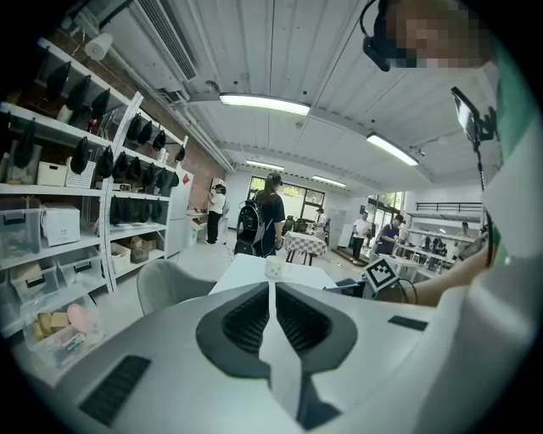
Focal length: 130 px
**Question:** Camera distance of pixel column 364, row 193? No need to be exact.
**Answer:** 174 inches.

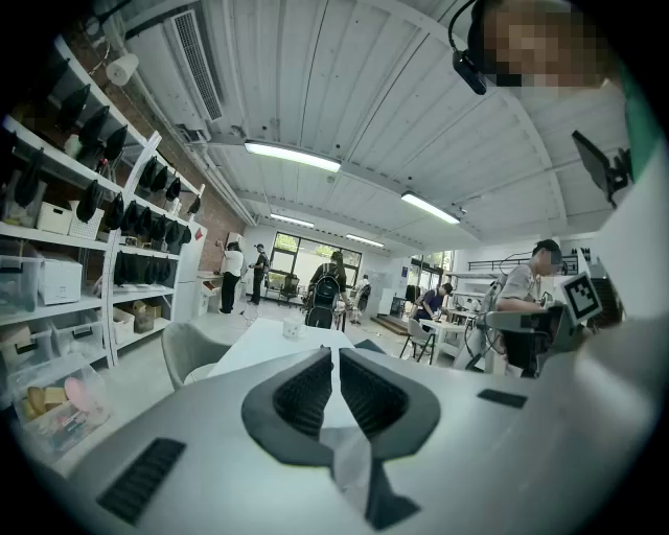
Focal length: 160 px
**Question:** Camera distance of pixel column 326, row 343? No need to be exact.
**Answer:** 34 inches.

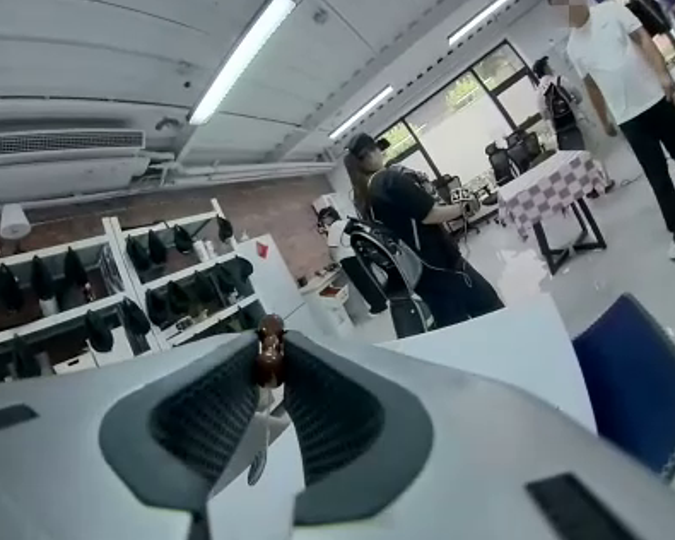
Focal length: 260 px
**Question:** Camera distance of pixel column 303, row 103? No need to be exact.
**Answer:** 129 inches.

